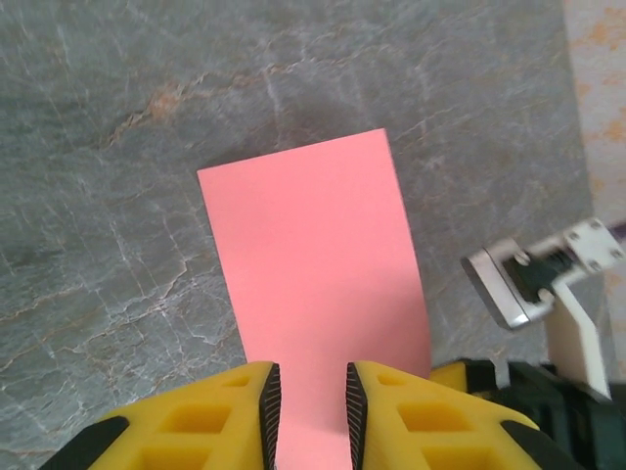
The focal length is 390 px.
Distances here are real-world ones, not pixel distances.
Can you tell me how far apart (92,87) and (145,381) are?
124mm

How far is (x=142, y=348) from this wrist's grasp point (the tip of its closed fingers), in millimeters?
98

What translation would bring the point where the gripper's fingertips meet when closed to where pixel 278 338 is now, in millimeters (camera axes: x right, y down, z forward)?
(-17, 18, 103)

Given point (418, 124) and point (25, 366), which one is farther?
point (418, 124)

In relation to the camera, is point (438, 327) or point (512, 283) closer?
point (512, 283)

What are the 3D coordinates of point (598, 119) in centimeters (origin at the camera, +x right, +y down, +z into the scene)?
(42.4, -16.9, 55.7)

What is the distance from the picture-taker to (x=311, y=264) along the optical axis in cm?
20.1

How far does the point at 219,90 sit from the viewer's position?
194 millimetres

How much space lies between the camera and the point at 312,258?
7.90 inches

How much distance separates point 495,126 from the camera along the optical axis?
0.368 metres

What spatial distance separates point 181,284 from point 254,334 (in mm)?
44

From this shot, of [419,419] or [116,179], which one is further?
[116,179]

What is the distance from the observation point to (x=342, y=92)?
0.247 meters

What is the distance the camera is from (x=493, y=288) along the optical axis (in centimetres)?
18.1

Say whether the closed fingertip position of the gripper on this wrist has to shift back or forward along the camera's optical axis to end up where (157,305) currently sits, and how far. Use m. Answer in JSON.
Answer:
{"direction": "forward", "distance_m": 0.073}

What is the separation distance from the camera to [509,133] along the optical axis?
0.384 m

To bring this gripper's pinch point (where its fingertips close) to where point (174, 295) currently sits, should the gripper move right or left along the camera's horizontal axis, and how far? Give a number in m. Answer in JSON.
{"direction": "left", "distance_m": 0.061}

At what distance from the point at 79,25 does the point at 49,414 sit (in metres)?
0.153

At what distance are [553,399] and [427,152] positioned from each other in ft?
0.655

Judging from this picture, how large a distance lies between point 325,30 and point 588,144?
0.522 m

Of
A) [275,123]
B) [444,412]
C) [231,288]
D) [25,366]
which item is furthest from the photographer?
[275,123]

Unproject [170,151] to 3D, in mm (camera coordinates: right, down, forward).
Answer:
(-63, -39, 176)

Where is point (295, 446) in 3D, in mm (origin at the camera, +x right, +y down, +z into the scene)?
(-6, 109, 199)

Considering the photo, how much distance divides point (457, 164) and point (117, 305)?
27.5 cm

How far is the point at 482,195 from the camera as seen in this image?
341mm

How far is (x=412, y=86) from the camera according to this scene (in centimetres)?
29.3

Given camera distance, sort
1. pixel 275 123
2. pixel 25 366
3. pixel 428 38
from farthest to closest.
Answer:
pixel 428 38, pixel 275 123, pixel 25 366
